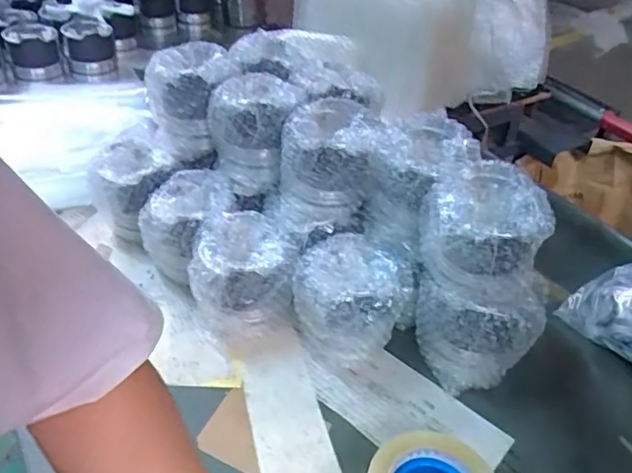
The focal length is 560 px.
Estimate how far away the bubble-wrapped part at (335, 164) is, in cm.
68.0
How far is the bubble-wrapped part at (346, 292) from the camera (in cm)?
64.2
